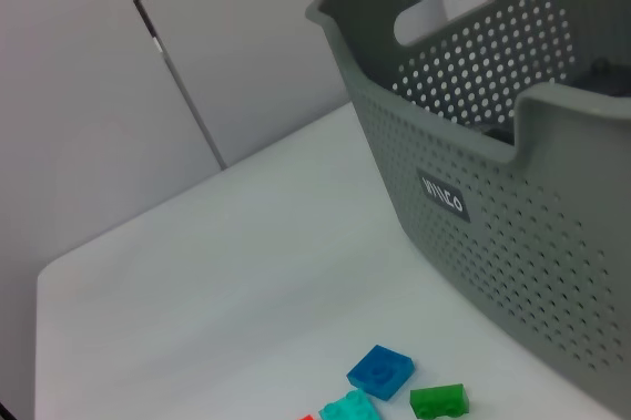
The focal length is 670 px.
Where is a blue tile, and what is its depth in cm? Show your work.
Position in the image: (380, 374)
Edge pixels: (364, 390), (400, 354)
Apparent size = √((400 - 364)² + (390 - 354)²) = 51 px
Actual size ≈ 3.5 cm
Distance = focal length × actual size / apparent size = 670 × 3.5 / 51 = 46.0 cm
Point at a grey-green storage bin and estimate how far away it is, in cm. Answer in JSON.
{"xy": [546, 227], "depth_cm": 30.0}
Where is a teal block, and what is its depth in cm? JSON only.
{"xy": [350, 418], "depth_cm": 41.4}
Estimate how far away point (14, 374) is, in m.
0.853
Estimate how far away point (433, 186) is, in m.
0.399
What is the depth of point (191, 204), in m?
0.773
